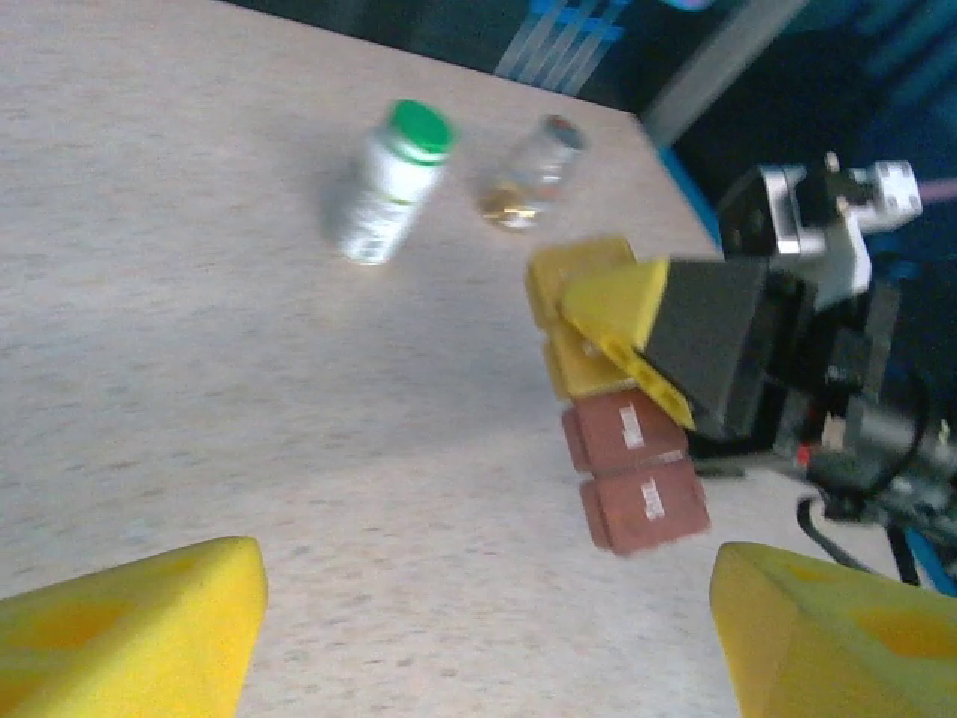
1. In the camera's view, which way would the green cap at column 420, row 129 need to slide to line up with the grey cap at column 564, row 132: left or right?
Right.
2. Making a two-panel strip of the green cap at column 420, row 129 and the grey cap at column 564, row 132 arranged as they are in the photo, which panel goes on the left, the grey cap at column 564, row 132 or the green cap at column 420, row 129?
The green cap.
